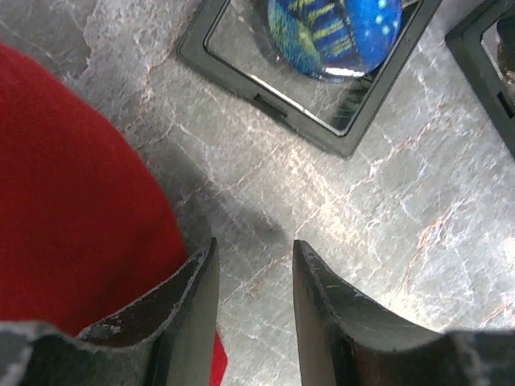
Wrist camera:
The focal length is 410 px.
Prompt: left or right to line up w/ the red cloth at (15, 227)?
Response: Left.

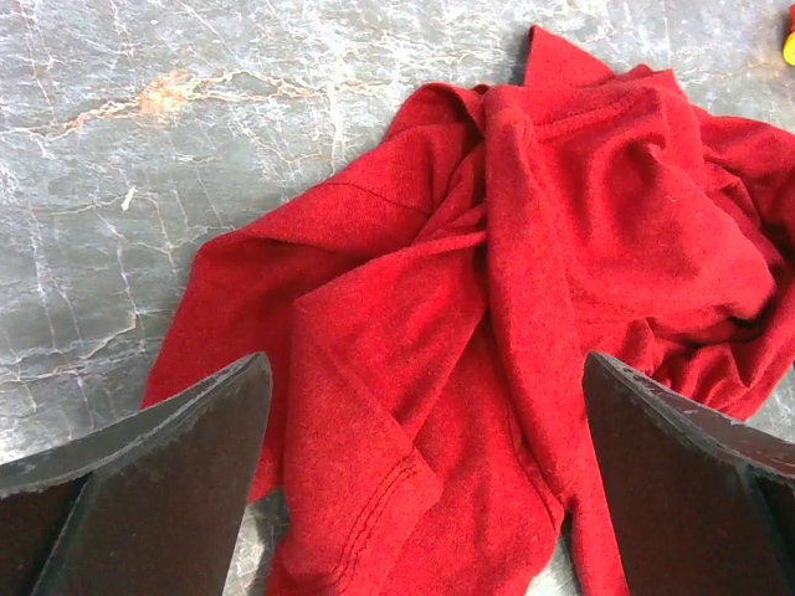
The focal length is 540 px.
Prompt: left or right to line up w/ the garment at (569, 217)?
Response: Right.

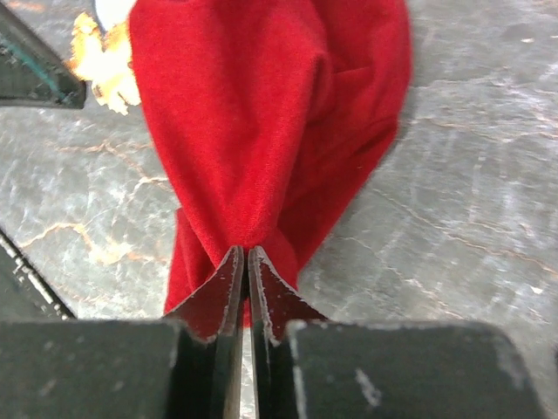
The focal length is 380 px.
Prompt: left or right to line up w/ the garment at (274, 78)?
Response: Right.

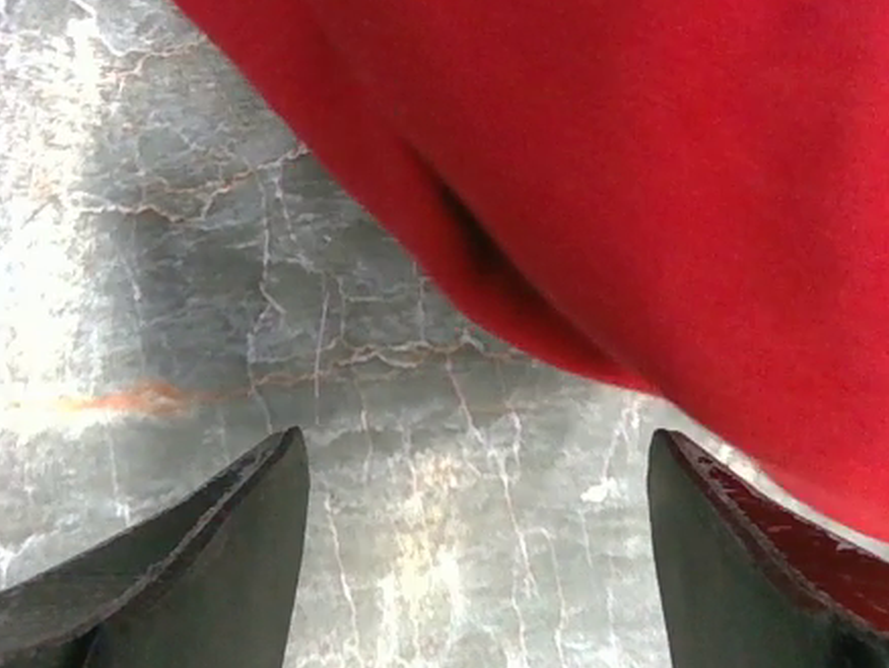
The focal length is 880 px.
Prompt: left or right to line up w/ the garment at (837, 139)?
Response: Right.

